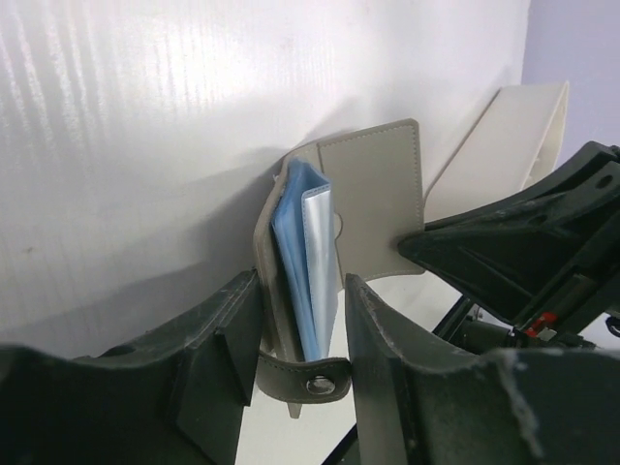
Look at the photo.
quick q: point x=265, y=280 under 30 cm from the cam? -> Yes
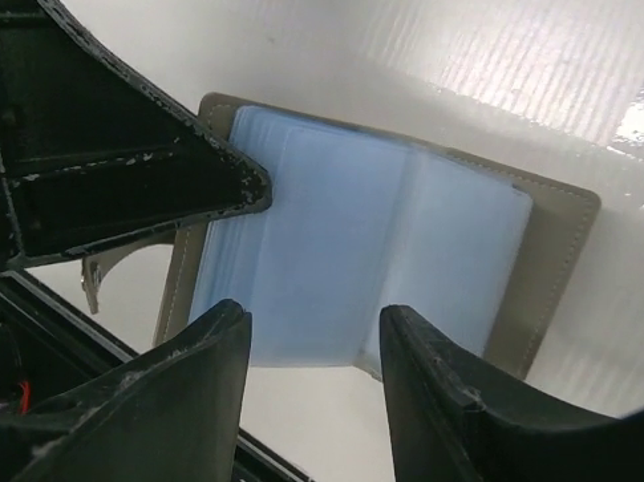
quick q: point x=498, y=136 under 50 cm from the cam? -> Yes
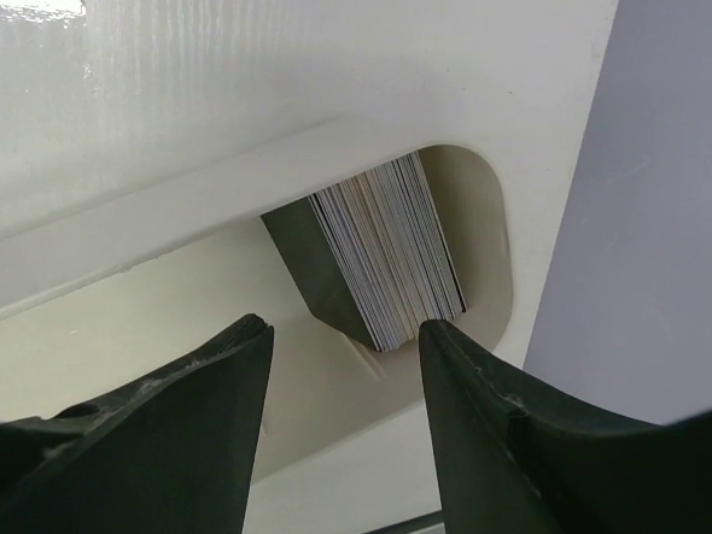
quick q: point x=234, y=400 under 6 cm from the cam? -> No
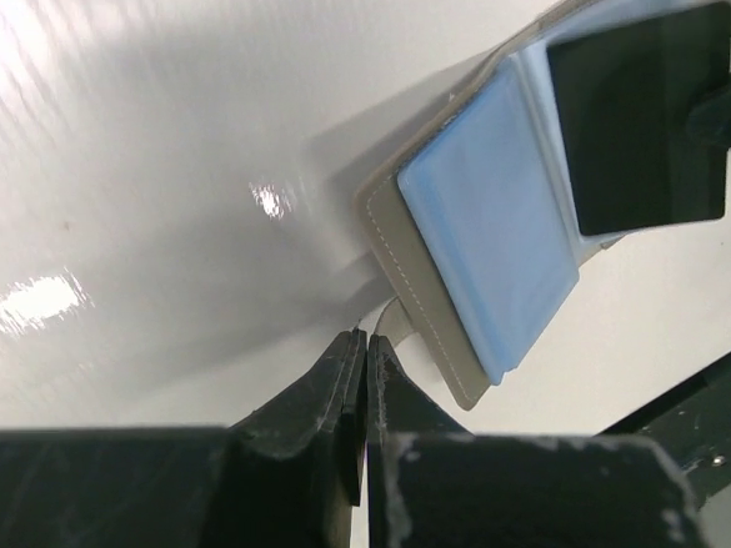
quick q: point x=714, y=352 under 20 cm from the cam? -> No
